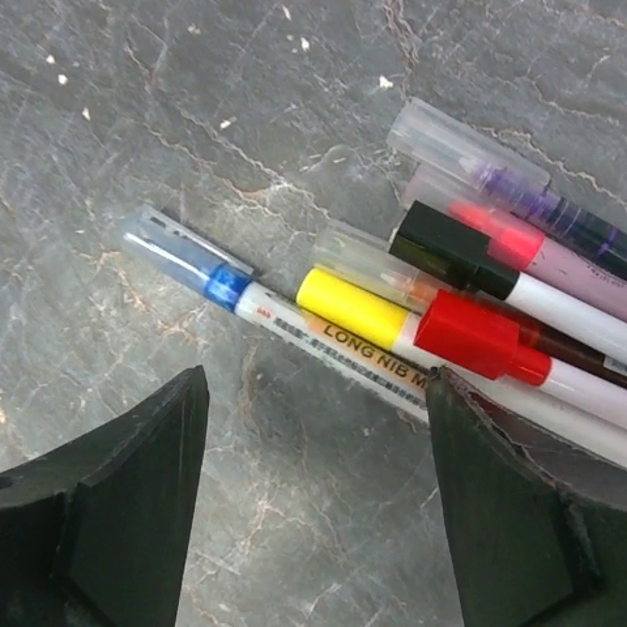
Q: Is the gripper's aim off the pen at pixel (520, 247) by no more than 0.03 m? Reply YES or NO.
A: NO
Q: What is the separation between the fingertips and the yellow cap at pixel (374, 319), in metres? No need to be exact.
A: 0.02
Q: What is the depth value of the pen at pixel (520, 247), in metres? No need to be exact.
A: 0.15
